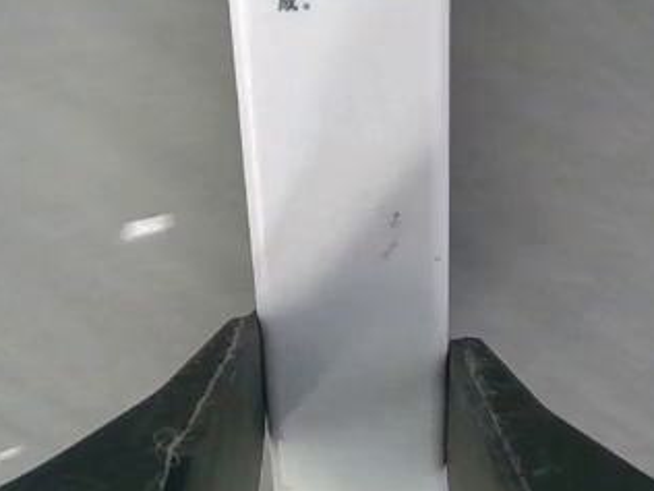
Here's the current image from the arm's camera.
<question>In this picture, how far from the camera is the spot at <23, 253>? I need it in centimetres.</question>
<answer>17.6 centimetres.</answer>
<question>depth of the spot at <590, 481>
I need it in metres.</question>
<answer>That's 0.083 metres.</answer>
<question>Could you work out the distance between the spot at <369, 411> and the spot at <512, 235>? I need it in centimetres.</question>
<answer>They're about 5.1 centimetres apart.</answer>
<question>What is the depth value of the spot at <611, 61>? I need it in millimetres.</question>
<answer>The camera is 158 millimetres from the spot at <611, 61>.</answer>
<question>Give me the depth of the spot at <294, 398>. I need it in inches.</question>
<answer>The spot at <294, 398> sits about 5.6 inches away.</answer>
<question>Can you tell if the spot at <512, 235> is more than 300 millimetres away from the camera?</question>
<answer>No</answer>
